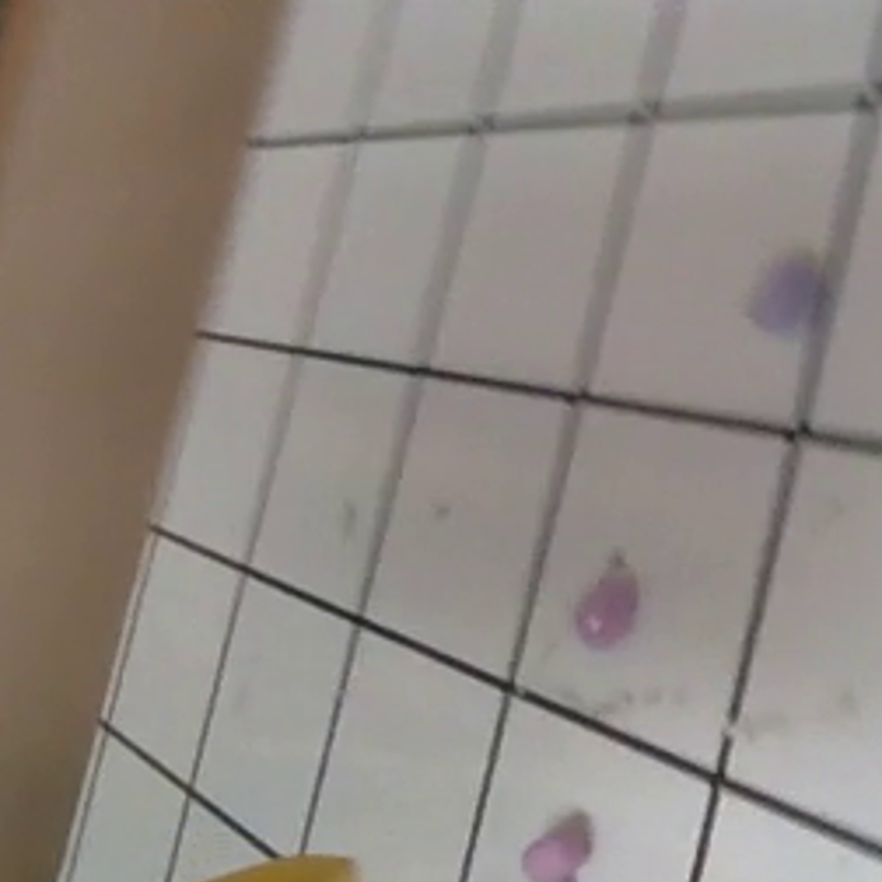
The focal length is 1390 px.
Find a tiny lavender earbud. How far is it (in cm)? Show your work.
Position in the image: (607, 614)
Edge pixels: (583, 642), (635, 577)
Size in the image = √((635 − 583)² + (642 − 577)²) = 83 px
Real size ≈ 2.7 cm
Depth = focal length × real size / size in the image = 1390 × 2.7 / 83 = 45.2 cm
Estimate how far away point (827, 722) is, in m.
0.365
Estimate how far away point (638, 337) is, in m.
0.454
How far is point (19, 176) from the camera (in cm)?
71.1
